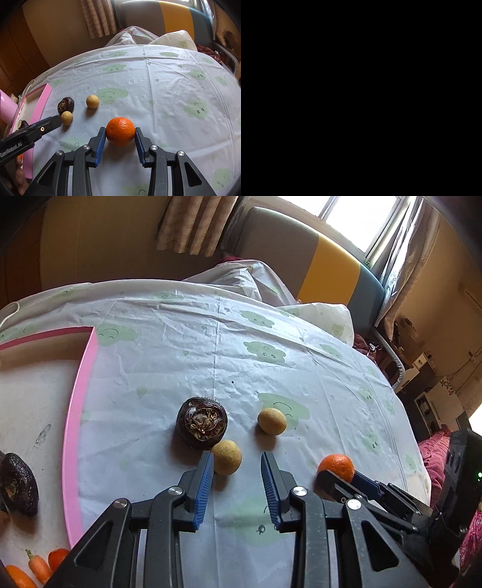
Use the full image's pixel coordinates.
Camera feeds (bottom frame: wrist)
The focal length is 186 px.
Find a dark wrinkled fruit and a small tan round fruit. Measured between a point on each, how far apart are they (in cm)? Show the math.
Dark wrinkled fruit: at (202, 422), depth ≈ 14.0 cm
Small tan round fruit: at (226, 457), depth ≈ 13.2 cm
Difference in the image plane ≈ 3.1 cm
Depth difference = 14.0 - 13.2 = 0.8 cm
Distance = √(difference in the image plane² + depth difference²) = √(3.1² + 0.8²) = 3.2 cm
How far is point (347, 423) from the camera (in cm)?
24.1
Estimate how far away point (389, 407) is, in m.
0.346
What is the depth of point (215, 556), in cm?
10.1
